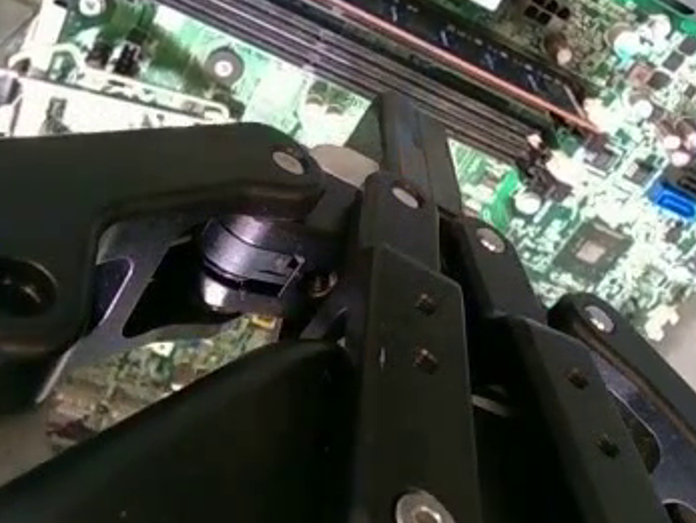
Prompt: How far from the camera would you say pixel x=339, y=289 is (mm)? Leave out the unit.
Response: 100

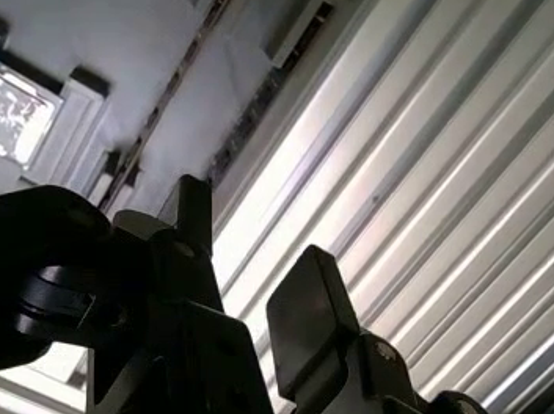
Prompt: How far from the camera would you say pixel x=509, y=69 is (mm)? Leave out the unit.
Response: 293

